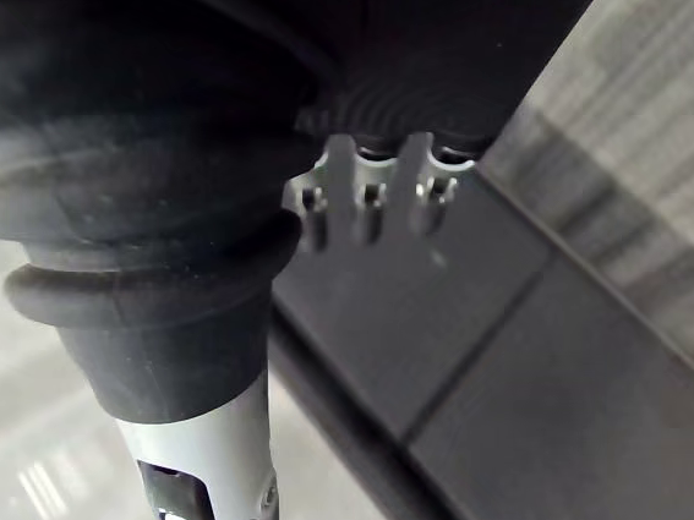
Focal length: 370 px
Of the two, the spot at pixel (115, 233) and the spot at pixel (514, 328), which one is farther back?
The spot at pixel (514, 328) is the farther one.
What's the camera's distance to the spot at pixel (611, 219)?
About 23 inches from the camera.
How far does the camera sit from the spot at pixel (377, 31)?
Estimated at 2 inches.
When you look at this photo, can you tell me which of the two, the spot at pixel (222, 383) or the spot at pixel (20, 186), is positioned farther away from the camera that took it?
Probably the spot at pixel (222, 383).
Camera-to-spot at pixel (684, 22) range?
Looks like 17 inches.
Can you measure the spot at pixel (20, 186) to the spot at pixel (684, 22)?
The distance is about 25 inches.
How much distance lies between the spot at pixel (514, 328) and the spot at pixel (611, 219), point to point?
I'd say 15 inches.
